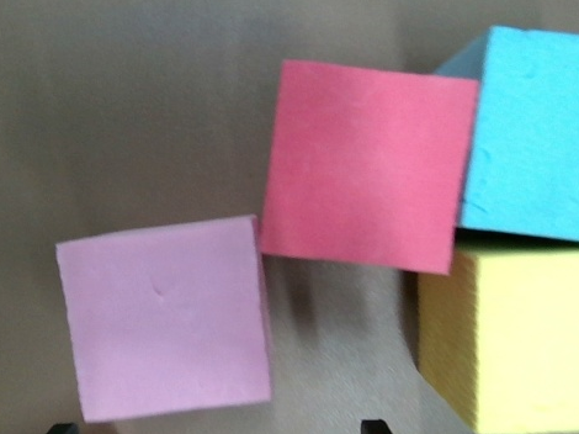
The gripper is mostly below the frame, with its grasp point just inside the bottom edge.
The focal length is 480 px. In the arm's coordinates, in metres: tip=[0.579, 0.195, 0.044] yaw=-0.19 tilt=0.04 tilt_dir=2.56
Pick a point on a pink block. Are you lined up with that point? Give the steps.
Pink block: at (371, 143)
Where the gripper would land: (231, 377)
Error right in the picture: about 0.048 m
Error up in the picture: about 0.094 m
Picture right, in the arm's axes = (cos(yaw), sin(yaw)) = (cos(-0.19), sin(-0.19)) = (0.982, -0.189)
Picture up, in the arm's axes = (-sin(yaw), cos(yaw)) = (0.189, 0.982)
Move = error right * picture right + error up * picture up = 0.048 * (0.982, -0.189) + 0.094 * (0.189, 0.982) = (0.065, 0.083) m
Goal = tip + move = (0.579, 0.195) + (0.065, 0.083) = (0.644, 0.278) m
Distance to move = sqrt(0.065^2 + 0.083^2) = 0.105 m
Lined up (within 0.02 m)? 0.105 >= 0.02, so no
